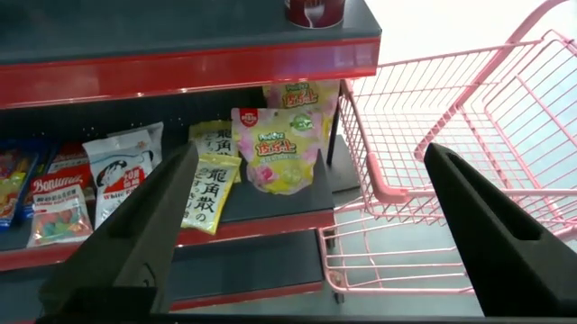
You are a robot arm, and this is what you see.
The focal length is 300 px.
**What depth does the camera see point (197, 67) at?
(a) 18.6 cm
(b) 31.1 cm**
(b) 31.1 cm

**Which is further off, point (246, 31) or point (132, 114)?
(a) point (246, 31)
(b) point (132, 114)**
(b) point (132, 114)

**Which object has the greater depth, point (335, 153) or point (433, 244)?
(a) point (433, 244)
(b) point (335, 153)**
(b) point (335, 153)

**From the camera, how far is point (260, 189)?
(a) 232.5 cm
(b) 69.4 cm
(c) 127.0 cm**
(b) 69.4 cm

